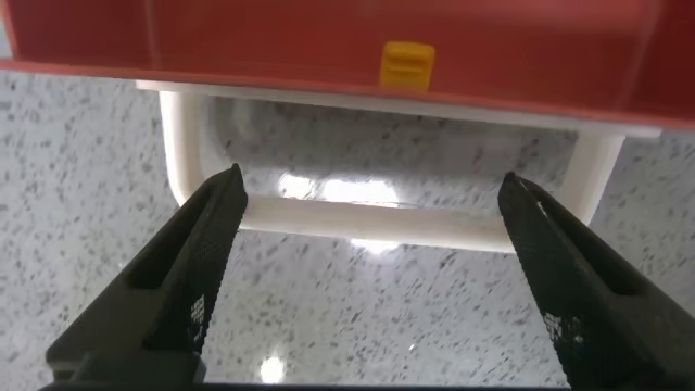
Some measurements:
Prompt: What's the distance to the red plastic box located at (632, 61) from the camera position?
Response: About 14.1 centimeters

